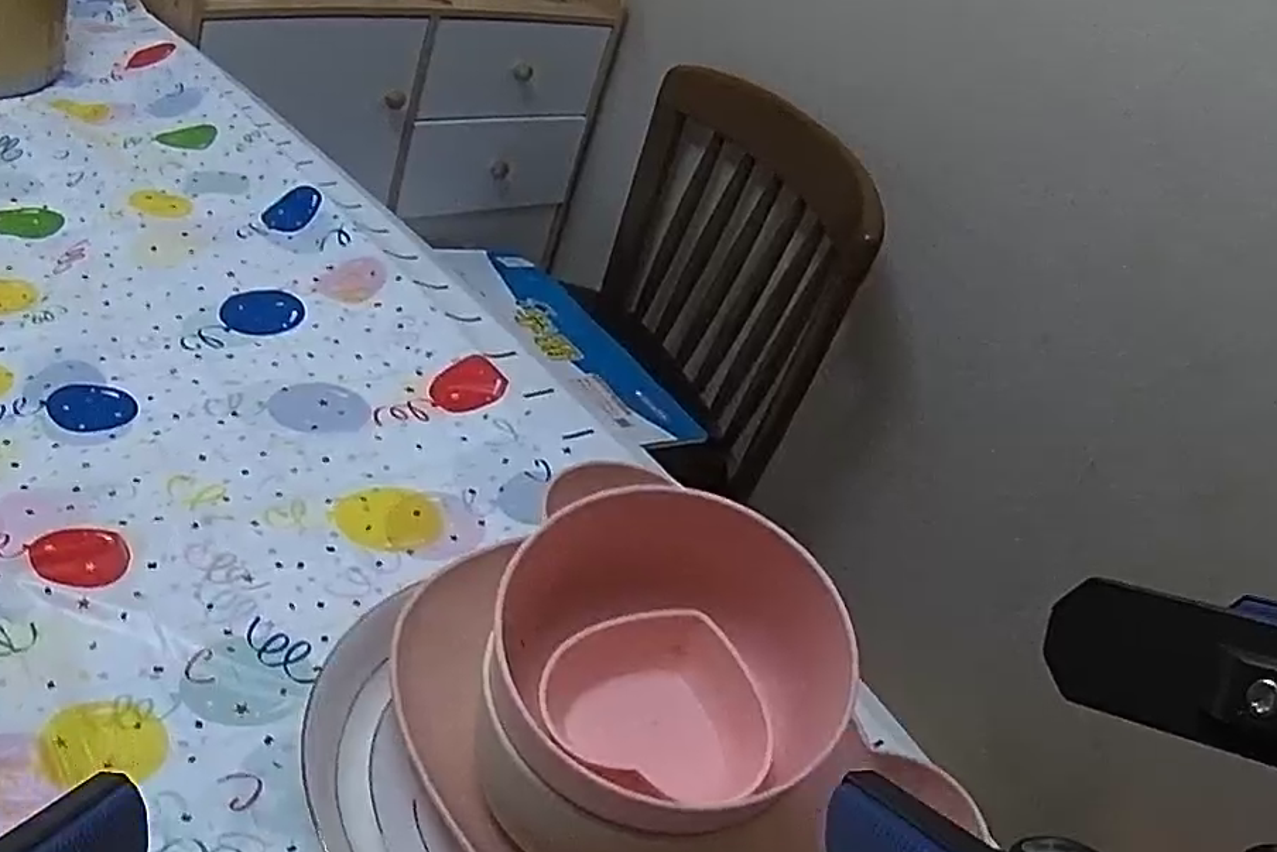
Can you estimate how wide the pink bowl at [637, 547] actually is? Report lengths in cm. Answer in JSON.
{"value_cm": 10.9}
